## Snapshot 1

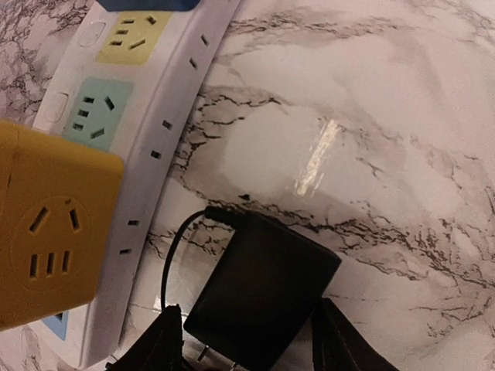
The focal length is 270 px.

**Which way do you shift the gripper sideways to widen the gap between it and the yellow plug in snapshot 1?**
Right.

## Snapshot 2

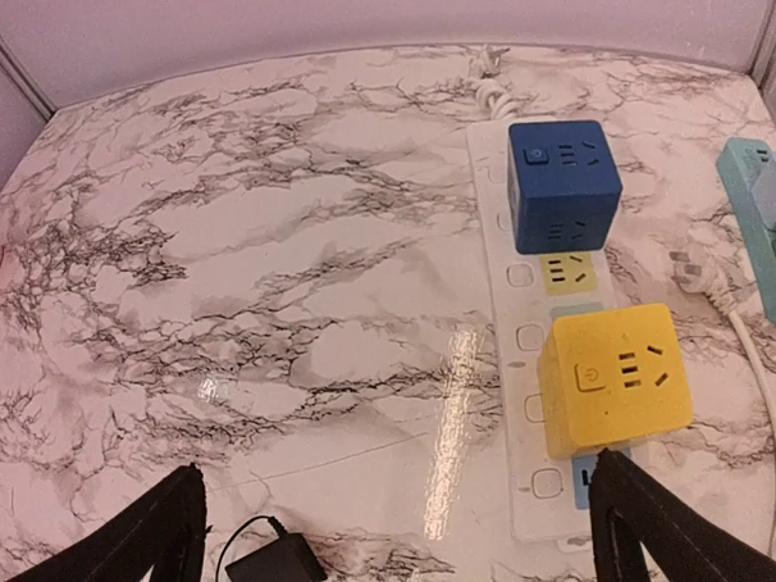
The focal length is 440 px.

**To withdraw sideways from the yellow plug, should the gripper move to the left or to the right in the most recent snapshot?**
Left.

